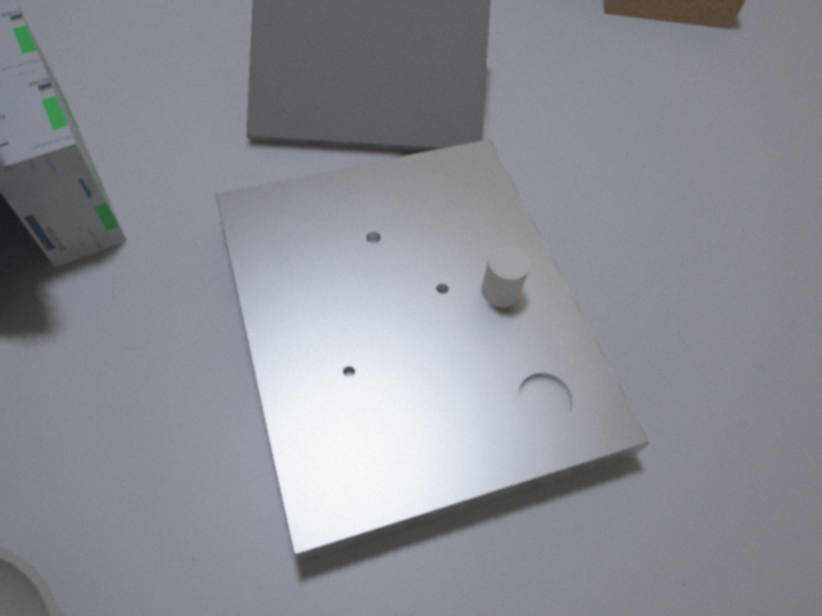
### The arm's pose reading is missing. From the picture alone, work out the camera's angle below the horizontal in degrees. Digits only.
58

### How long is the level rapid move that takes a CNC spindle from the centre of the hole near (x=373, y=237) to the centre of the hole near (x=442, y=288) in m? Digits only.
0.043

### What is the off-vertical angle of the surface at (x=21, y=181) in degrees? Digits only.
0

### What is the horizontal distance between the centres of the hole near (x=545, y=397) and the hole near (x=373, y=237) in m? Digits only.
0.109

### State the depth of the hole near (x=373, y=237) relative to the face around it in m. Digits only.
0.006

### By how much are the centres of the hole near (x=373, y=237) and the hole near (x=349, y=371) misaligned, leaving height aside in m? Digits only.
0.071

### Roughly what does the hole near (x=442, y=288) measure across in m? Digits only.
0.006

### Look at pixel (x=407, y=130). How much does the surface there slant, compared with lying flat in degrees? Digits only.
34

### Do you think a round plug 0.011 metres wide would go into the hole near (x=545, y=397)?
yes

